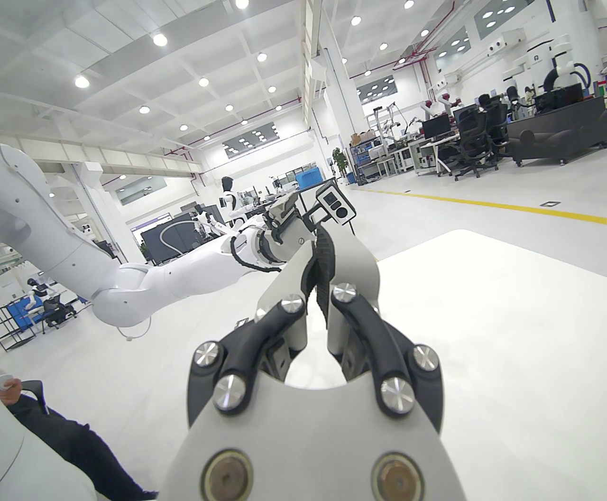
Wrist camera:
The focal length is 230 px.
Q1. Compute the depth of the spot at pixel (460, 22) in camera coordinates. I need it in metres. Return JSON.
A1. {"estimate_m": 5.06}

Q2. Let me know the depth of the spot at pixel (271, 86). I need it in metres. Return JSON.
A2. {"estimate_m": 5.51}

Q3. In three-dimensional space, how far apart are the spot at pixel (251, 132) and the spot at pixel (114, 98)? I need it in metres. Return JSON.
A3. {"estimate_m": 3.23}

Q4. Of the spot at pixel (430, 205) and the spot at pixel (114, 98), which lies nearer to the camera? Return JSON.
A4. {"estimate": "spot at pixel (430, 205)"}

